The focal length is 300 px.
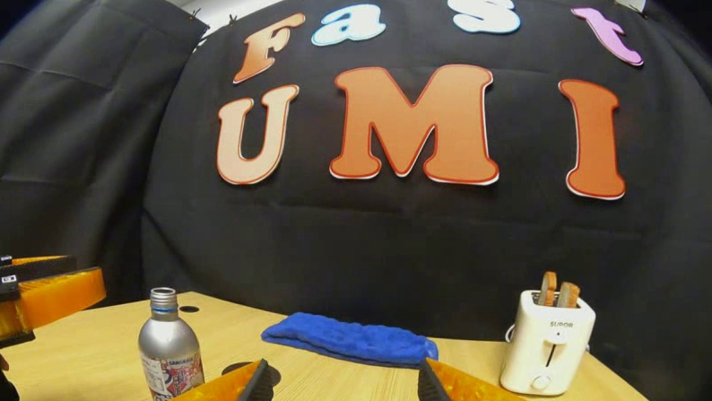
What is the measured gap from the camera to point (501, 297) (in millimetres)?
522

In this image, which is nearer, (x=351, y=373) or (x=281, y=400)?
(x=281, y=400)

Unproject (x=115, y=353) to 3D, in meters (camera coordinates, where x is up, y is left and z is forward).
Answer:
(-0.289, 0.435, 0.300)

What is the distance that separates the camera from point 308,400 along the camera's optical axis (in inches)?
11.88

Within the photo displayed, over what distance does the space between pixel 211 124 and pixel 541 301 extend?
3.758 feet

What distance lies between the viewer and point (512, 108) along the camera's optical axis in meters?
0.529

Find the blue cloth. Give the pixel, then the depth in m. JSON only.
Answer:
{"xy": [351, 340], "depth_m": 0.498}

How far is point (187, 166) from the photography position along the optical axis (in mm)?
936

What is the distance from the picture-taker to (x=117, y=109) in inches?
32.23

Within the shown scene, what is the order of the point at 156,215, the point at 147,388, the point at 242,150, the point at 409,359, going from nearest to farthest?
1. the point at 147,388
2. the point at 409,359
3. the point at 242,150
4. the point at 156,215

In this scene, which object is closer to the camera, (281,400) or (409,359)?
(281,400)

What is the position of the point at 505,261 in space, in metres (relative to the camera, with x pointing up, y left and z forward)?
(-0.132, -0.312, 0.524)

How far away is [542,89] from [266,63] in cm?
87.9

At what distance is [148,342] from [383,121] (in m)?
0.651

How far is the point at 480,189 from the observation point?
1.816 feet

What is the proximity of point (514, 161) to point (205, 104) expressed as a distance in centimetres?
108.9

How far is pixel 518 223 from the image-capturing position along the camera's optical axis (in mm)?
515

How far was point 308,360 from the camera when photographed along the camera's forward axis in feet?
1.440
